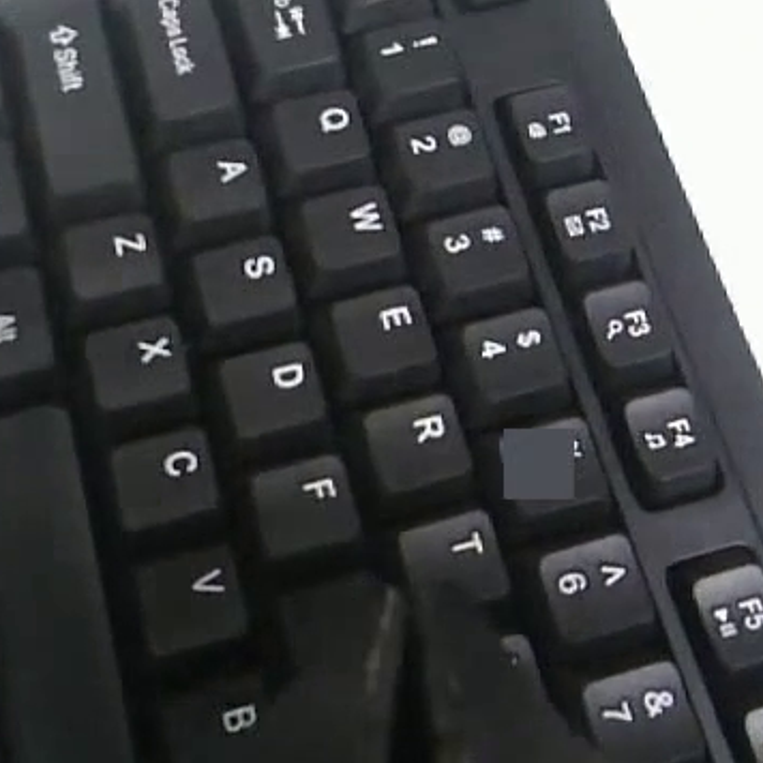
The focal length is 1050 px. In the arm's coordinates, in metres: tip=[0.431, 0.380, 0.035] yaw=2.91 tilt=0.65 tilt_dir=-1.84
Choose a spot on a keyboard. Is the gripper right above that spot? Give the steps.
Keyboard: at (260, 279)
Spot straight below the gripper: (394, 719)
Gap right in the picture ≈ -0.022 m
Gap up in the picture ≈ 0.066 m
Picture right, in the arm's axes = (cos(yaw), sin(yaw)) = (cos(2.91), sin(2.91)) = (-0.973, 0.230)
Picture up, in the arm's axes = (-sin(yaw), cos(yaw)) = (-0.230, -0.973)
Move = gap right * picture right + gap up * picture up = -0.022 * (-0.973, 0.230) + 0.066 * (-0.230, -0.973) = (0.006, -0.069) m
New position = tip + move = (0.431, 0.380) + (0.006, -0.069) = (0.437, 0.311) m
Length of the move = sqrt(0.006^2 + (-0.069)^2) = 0.069 m
Lined up (within 0.02 m)? 0.069 >= 0.02, so no
